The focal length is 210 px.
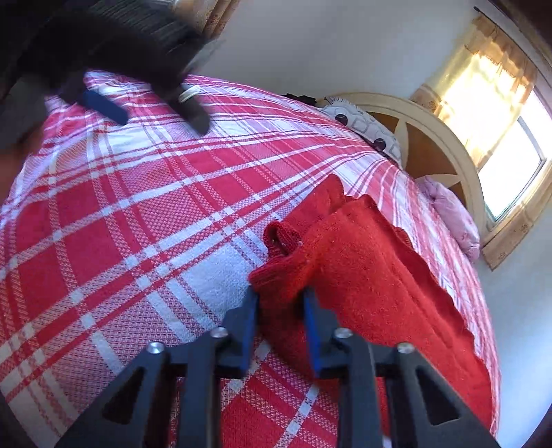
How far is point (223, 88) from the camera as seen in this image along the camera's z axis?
1.353 feet

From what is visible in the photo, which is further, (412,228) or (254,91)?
(254,91)

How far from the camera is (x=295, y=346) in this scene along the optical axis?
0.110m

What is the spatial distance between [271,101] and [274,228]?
1.690 ft

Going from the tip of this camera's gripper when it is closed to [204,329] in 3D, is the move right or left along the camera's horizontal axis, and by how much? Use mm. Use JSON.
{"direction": "left", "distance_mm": 40}

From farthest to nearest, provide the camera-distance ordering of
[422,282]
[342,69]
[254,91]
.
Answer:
[342,69]
[254,91]
[422,282]

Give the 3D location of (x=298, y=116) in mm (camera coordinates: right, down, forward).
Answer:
(63, -371, 578)

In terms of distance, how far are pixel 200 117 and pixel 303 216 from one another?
12.0 centimetres

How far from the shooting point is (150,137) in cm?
17.3

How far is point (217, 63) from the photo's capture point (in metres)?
1.050

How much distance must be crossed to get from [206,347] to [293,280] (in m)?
0.061

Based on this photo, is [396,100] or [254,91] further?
[396,100]

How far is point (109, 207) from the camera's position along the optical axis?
108 millimetres

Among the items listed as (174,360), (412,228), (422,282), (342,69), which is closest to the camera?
(174,360)

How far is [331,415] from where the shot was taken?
0.304 feet

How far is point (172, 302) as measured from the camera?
9.9 cm

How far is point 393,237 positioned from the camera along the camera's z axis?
0.848 ft

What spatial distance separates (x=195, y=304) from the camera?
0.346 ft

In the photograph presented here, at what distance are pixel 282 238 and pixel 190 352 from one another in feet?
0.326

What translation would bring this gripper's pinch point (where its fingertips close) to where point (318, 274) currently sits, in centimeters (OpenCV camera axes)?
(2.6, -1.1, 1.0)

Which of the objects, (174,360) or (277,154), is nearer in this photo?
(174,360)

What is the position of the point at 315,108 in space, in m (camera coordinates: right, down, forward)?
(0.207, -0.706, 0.998)

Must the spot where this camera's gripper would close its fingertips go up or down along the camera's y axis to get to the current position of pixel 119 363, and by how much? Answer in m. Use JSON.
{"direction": "down", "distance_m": 0.022}

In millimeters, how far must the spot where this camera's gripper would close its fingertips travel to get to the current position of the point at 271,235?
44

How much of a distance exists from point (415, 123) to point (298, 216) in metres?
1.673

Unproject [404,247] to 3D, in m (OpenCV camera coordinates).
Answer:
(0.176, 0.015, 0.257)

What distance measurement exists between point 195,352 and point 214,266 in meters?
0.069
